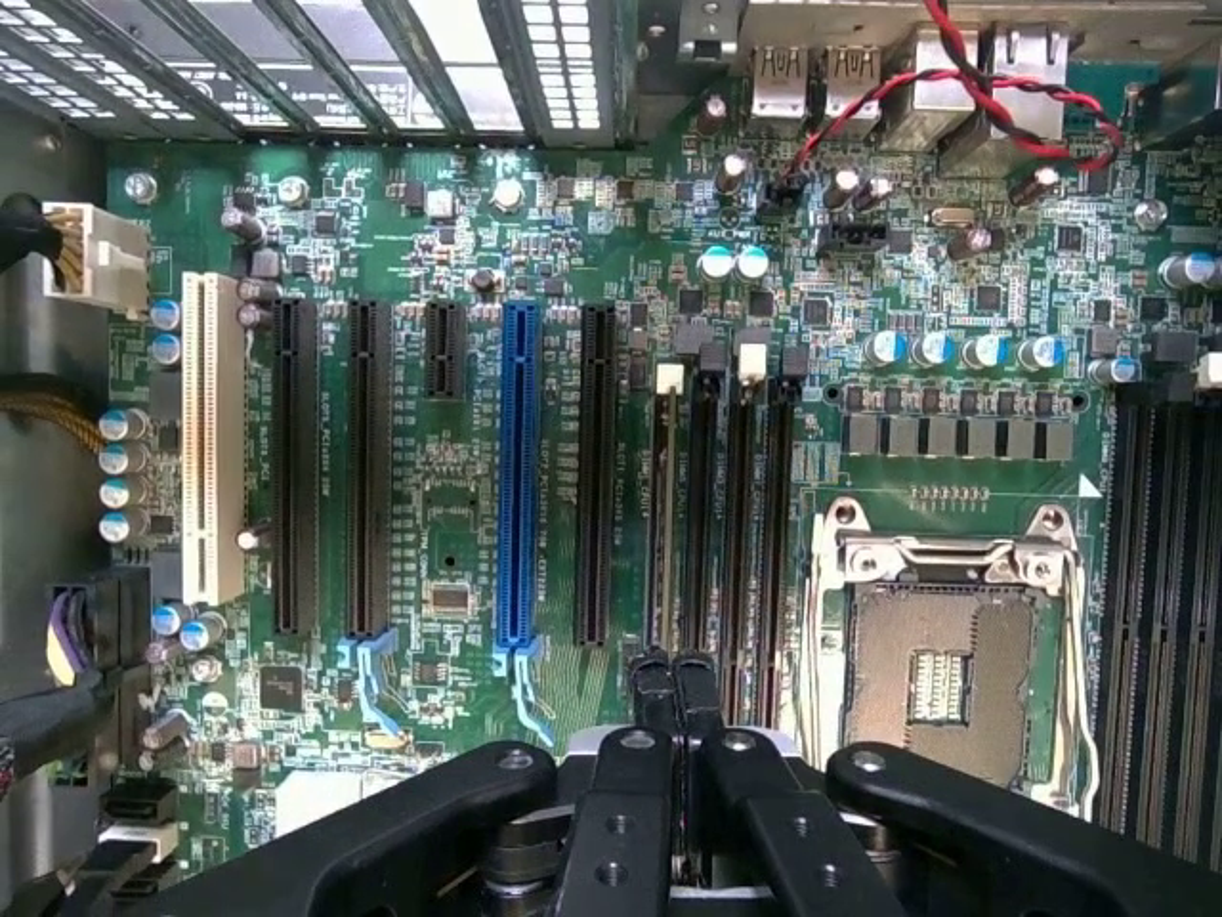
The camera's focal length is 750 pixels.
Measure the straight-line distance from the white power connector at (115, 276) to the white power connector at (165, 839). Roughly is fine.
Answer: 16 cm
